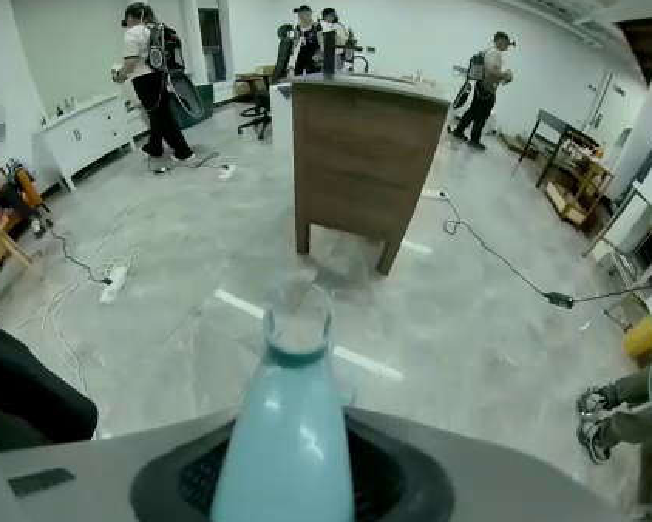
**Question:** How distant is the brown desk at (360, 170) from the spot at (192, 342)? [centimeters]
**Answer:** Approx. 89.4 centimeters.

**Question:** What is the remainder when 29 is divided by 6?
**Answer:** The remainder is 5, because 6 times 4 is 24.

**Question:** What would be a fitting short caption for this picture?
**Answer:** Gripper's view of a busy workroom

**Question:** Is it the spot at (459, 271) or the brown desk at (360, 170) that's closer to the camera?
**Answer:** The brown desk at (360, 170).

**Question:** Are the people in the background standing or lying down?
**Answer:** They are standing.

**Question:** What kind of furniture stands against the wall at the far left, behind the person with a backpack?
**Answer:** A white cabinet with drawers

